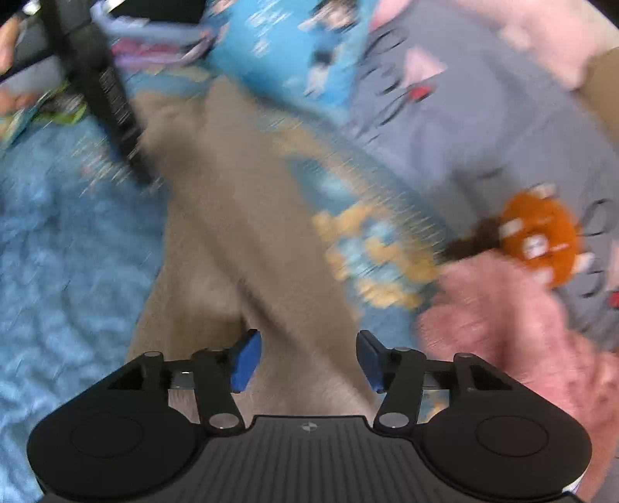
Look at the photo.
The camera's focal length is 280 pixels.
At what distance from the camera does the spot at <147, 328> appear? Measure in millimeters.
153 millimeters
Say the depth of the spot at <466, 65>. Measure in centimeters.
44.0 centimeters
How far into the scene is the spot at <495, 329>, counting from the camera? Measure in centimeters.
25.4 centimeters
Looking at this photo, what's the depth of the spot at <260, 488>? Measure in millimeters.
37 millimeters
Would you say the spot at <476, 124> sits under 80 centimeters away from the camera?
yes
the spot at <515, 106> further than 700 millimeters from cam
no
